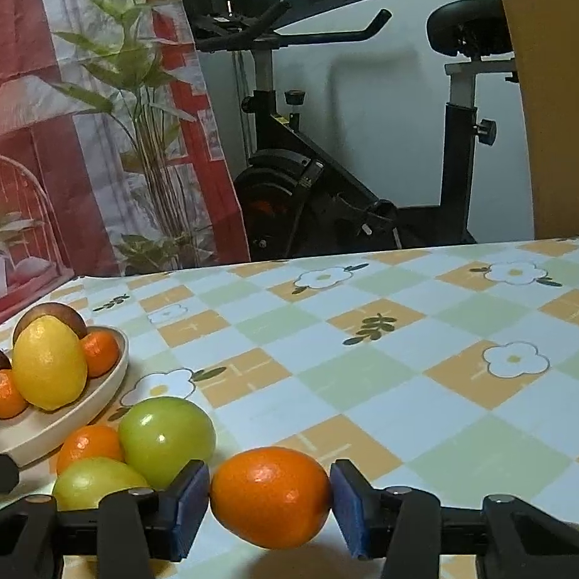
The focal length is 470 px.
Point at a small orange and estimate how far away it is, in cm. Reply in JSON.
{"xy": [270, 497], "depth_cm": 12.7}
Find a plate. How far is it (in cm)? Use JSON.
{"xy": [48, 432], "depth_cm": 25.8}
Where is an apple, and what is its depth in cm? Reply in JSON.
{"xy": [162, 432], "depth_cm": 21.1}
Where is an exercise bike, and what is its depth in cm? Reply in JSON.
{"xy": [302, 203], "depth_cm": 120.1}
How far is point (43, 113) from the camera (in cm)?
88.3
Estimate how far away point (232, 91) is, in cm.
152.0
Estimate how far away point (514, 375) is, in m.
0.240
